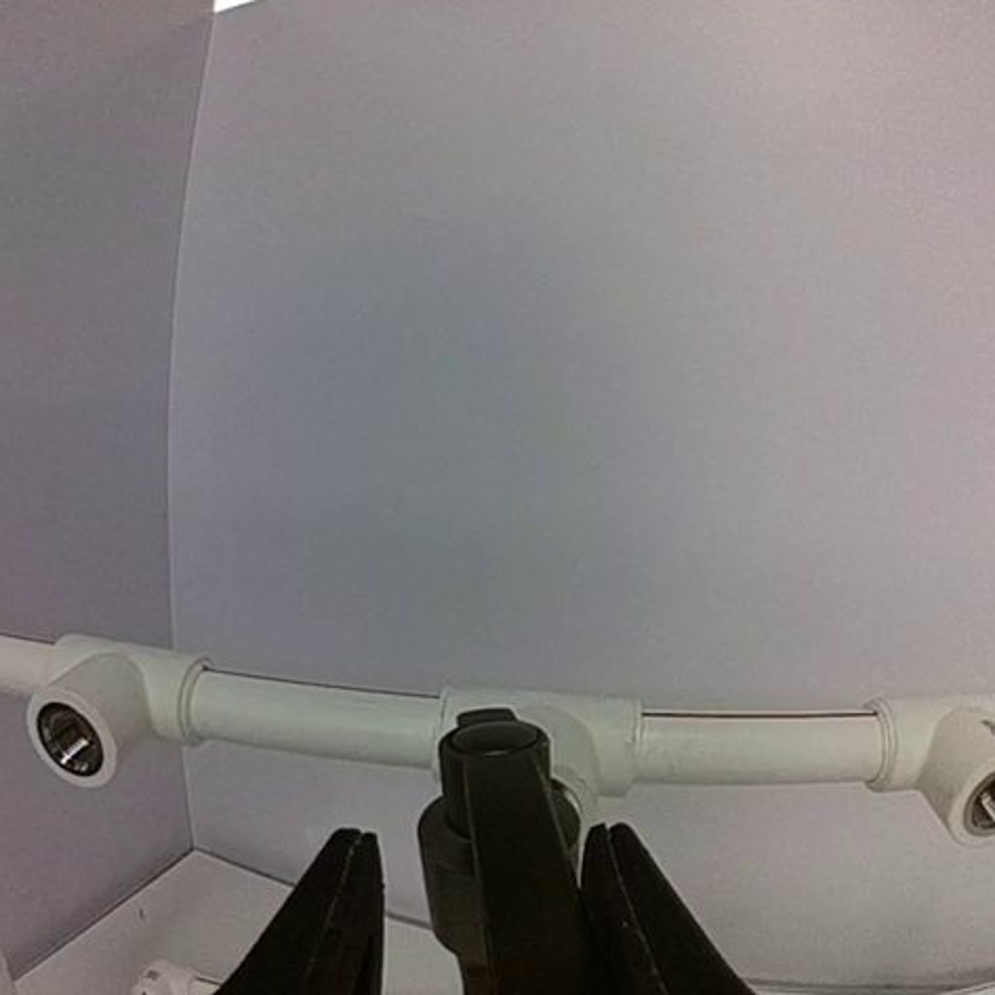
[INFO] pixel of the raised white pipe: (316, 714)
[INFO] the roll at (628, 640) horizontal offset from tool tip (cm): roll not found
